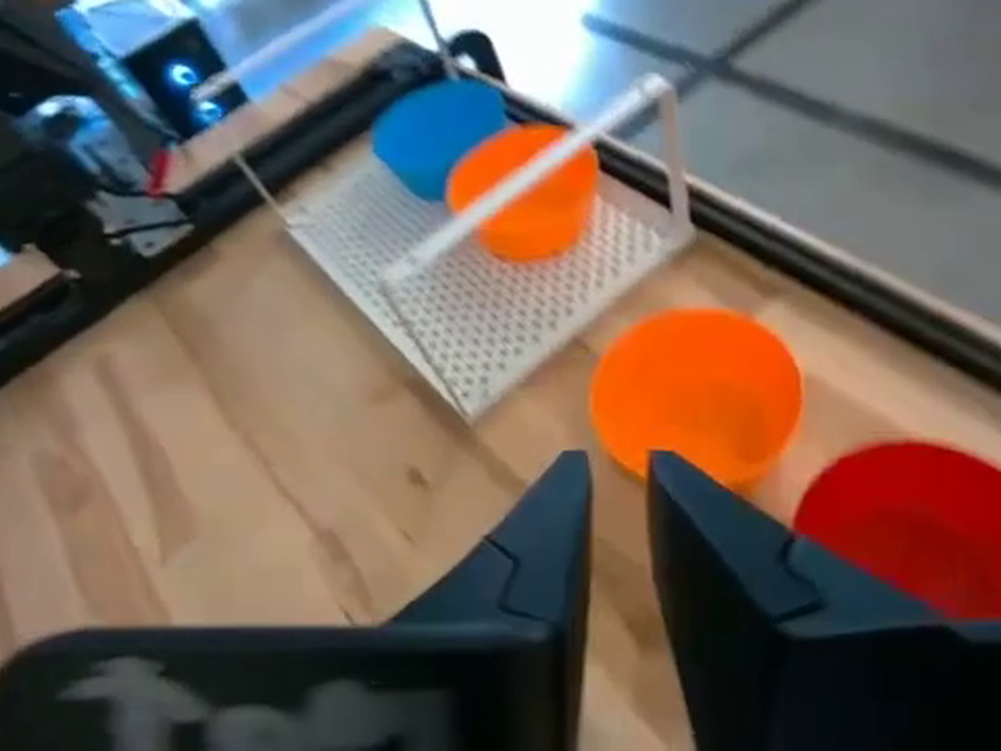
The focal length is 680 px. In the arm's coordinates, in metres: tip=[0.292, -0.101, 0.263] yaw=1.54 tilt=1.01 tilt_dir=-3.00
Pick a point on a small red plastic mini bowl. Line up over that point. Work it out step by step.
Small red plastic mini bowl: pixel (912, 507)
Where the gripper would land: (740, 735)
Error right in the picture ≈ 0.103 m
Error up in the picture ≈ 0.100 m
Picture right, in the arm's axes = (cos(yaw), sin(yaw)) = (cos(1.54), sin(1.54)) = (0.031, 1.000)
Picture up, in the arm's axes = (-sin(yaw), cos(yaw)) = (-1.000, 0.031)
Move = error right × picture right + error up × picture up = 0.103 × (0.031, 1.000) + 0.100 × (-1.000, 0.031) = (-0.097, 0.106) m
Target = tip + move = (0.292, -0.101) + (-0.097, 0.106) = (0.195, 0.005) m
Distance to move = √((-0.097)² + 0.106²) = 0.144 m
Already lined up (within 0.02 m)? 0.144 ≥ 0.02, so no
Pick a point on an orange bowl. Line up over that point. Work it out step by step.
Orange bowl: pixel (532, 230)
Where the gripper would land: (740, 735)
Error right in the picture ≈ -0.099 m
Error up in the picture ≈ 0.328 m
Picture right, in the arm's axes = (cos(yaw), sin(yaw)) = (cos(1.54), sin(1.54)) = (0.031, 1.000)
Picture up, in the arm's axes = (-sin(yaw), cos(yaw)) = (-1.000, 0.031)
Move = error right × picture right + error up × picture up = -0.099 × (0.031, 1.000) + 0.328 × (-1.000, 0.031) = (-0.331, -0.089) m
Target = tip + move = (0.292, -0.101) + (-0.331, -0.089) = (-0.039, -0.190) m
Distance to move = √((-0.331)² + (-0.089)²) = 0.343 m
Already lined up (within 0.02 m)? 0.343 ≥ 0.02, so no
